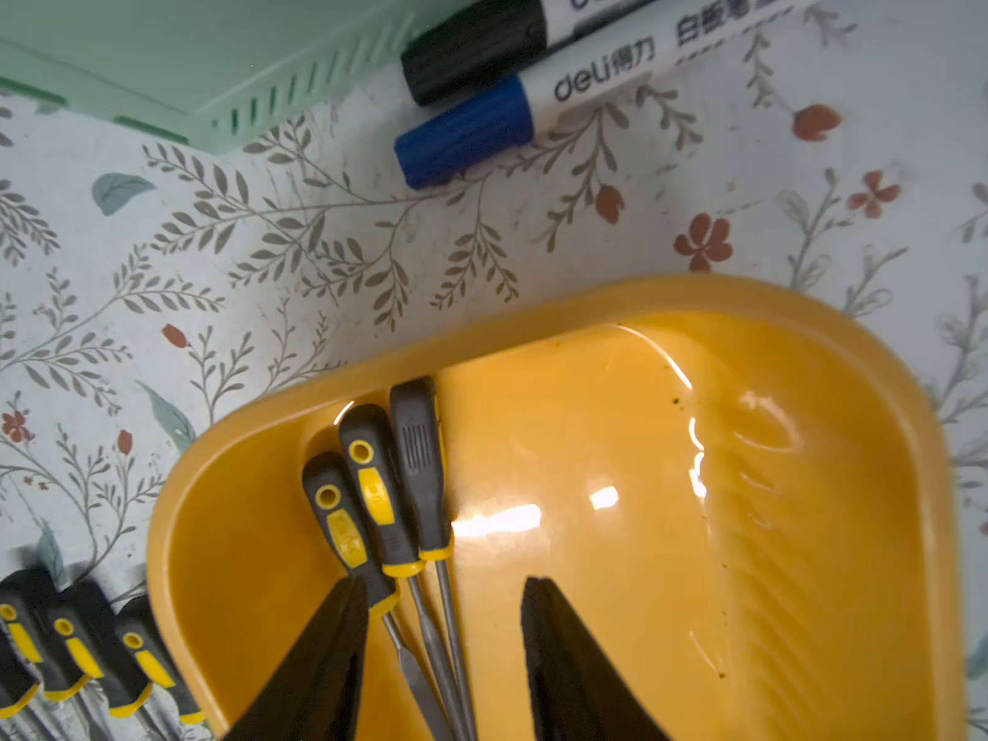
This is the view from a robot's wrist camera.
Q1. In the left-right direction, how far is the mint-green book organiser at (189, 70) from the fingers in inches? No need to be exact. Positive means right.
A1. -2

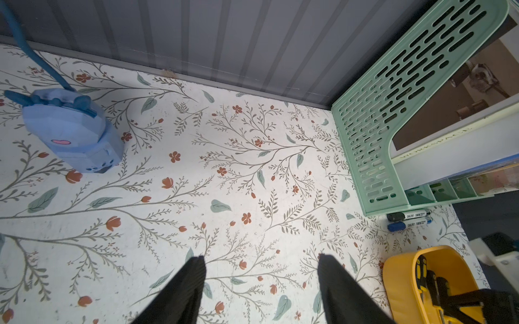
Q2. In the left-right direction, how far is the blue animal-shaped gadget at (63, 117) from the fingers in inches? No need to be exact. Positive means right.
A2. -7

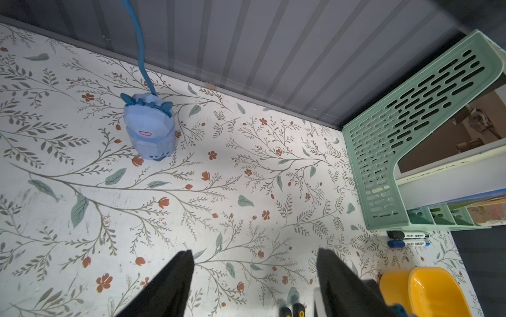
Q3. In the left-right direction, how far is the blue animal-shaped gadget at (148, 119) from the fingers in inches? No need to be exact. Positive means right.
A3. -5

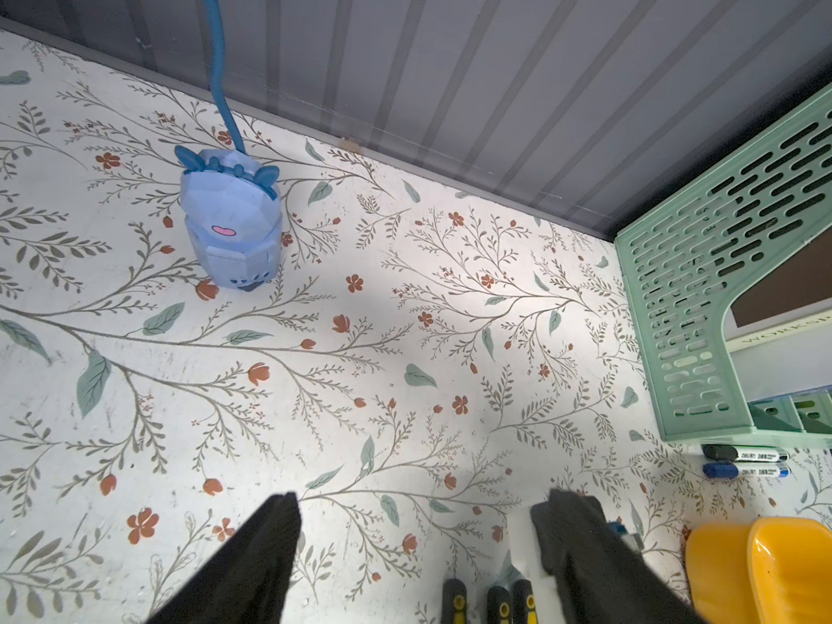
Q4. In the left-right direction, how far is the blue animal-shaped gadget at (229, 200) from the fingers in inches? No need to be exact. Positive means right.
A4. -4

